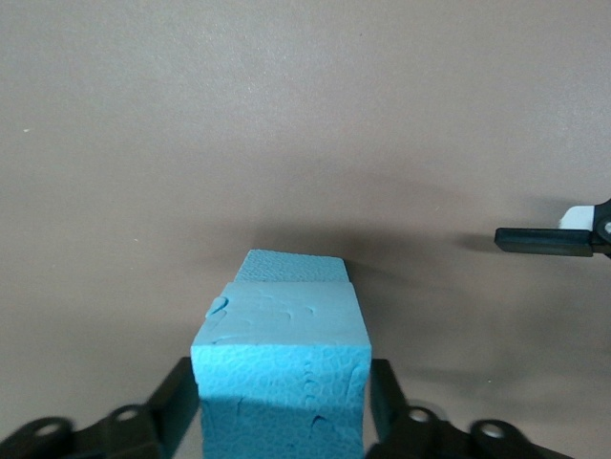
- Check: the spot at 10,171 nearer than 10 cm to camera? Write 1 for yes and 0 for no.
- 0
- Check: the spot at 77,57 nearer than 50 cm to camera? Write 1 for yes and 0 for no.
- 1
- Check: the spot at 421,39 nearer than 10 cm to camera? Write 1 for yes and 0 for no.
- 0
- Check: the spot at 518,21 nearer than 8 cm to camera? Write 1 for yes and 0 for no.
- 0
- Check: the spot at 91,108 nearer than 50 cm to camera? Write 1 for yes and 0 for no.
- 1
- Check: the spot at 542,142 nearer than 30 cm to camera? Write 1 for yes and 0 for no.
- 1
